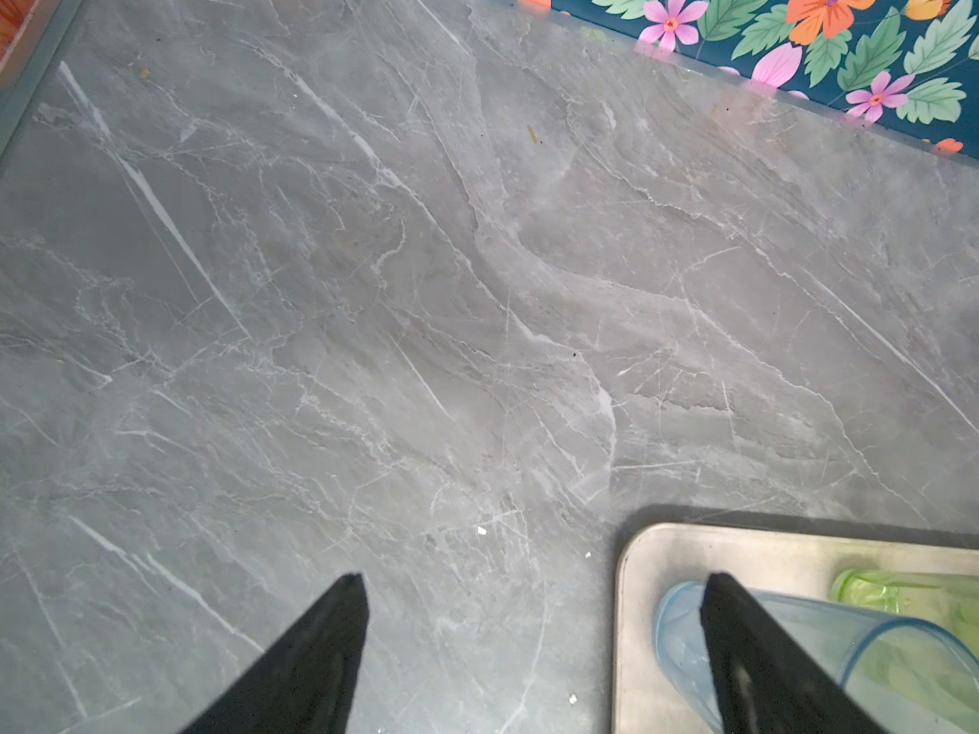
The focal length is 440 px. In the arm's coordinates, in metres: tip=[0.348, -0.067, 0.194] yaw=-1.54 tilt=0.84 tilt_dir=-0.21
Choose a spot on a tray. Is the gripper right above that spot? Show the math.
Tray: pixel (675, 553)
Where the gripper would land: (459, 548)
Offset right in the picture ≈ 0.143 m
Offset up in the picture ≈ -0.006 m
Picture right, in the arm's axes = (cos(yaw), sin(yaw)) = (cos(-1.54), sin(-1.54)) = (0.031, -1.000)
Picture up, in the arm's axes = (-sin(yaw), cos(yaw)) = (1.000, 0.031)
Move = offset right · picture right + offset up · picture up = 0.143 · (0.031, -1.000) + (-0.006) · (1.000, 0.031) = (-0.002, -0.143) m
New position = tip + move = (0.348, -0.067) + (-0.002, -0.143) = (0.346, -0.210) m
Distance to move = √((-0.002)² + (-0.143)²) = 0.143 m
Lined up (within 0.02 m)? 0.143 ≥ 0.02, so no
